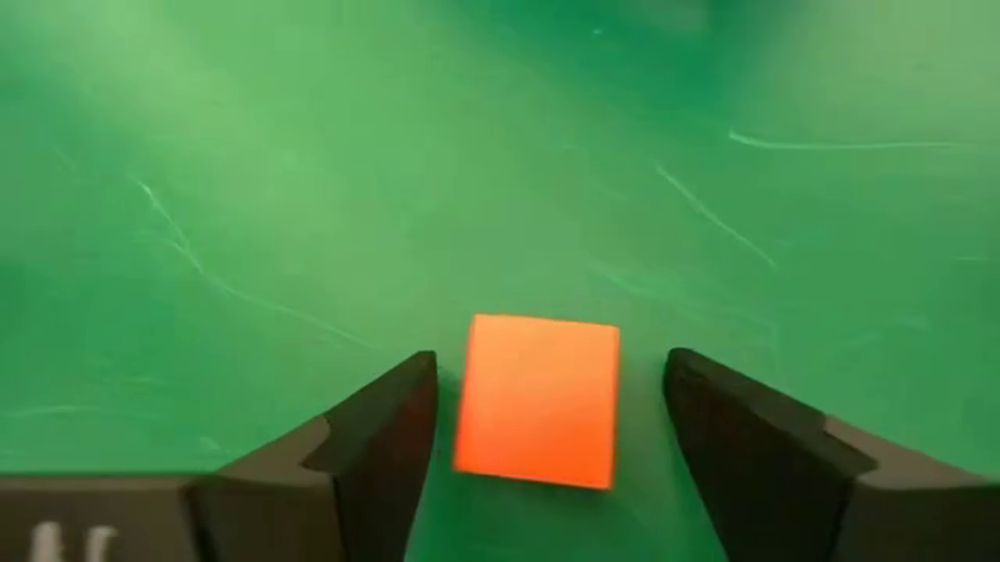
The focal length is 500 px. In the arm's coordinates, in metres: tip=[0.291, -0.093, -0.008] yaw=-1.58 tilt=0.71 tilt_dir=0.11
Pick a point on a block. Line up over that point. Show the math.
Block: pixel (539, 384)
Spot straight below the gripper: (551, 367)
Error right in the picture ≈ -0.002 m
Error up in the picture ≈ -0.006 m
Picture right, in the arm's axes = (cos(yaw), sin(yaw)) = (cos(-1.58), sin(-1.58)) = (-0.009, -1.000)
Picture up, in the arm's axes = (-sin(yaw), cos(yaw)) = (1.000, -0.009)
Move = error right × picture right + error up × picture up = -0.002 × (-0.009, -1.000) + (-0.006) × (1.000, -0.009) = (-0.006, 0.002) m
Target = tip + move = (0.291, -0.093) + (-0.006, 0.002) = (0.285, -0.091) m
Length of the move = √((-0.006)² + 0.002²) = 0.006 m
Lined up before the move (within 0.02 m)? 0.006 < 0.02, so yes
